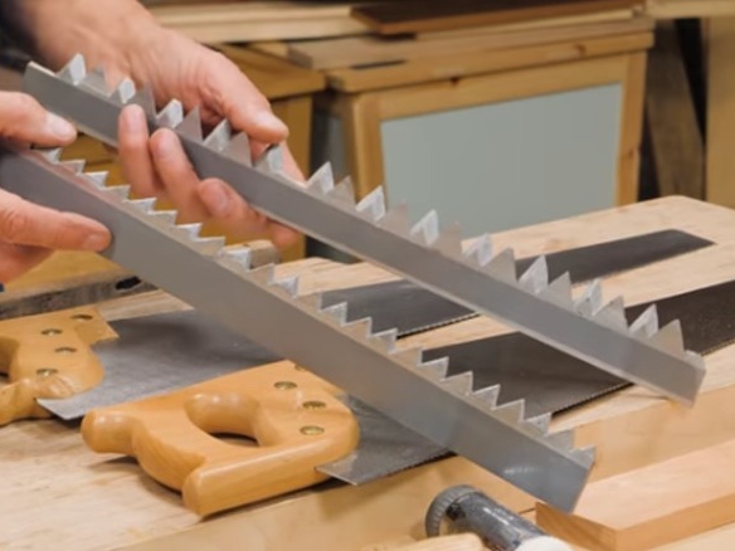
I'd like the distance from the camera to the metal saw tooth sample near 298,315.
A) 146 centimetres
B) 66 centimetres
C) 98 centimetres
A

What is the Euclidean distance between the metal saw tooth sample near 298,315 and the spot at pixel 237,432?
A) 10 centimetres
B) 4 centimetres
A

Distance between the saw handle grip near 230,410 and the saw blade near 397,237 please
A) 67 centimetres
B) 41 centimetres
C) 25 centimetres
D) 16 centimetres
D

